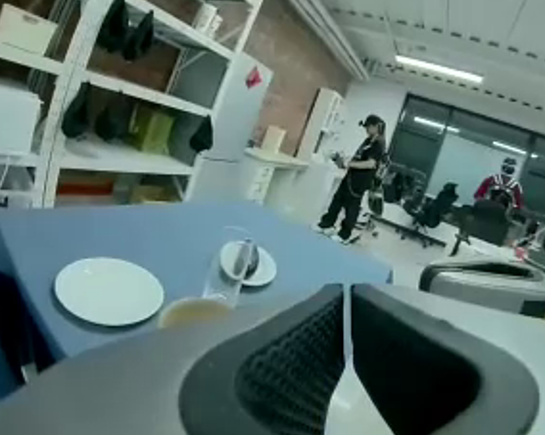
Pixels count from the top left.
Give the range difference of the spot at pixel 142,177 relative to the spot at pixel 327,278. Measure in m. Answer in JSON.

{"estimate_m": 1.6}

Give the range difference of the spot at pixel 463,158 relative to the spot at pixel 267,259. Measure in m. Answer in JSON.

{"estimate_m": 3.6}

Give the range difference of the spot at pixel 392,91 relative to the spot at pixel 87,106. Measure in m. Answer in JSON.

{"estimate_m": 3.3}

What is the depth value of the spot at pixel 181,125? Measure in m. Answer in JSON.

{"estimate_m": 2.0}

Estimate how far the spot at pixel 327,278 lies from the spot at pixel 392,91 in the physical scene. Measure in m. Answer in JSON.

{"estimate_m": 5.0}

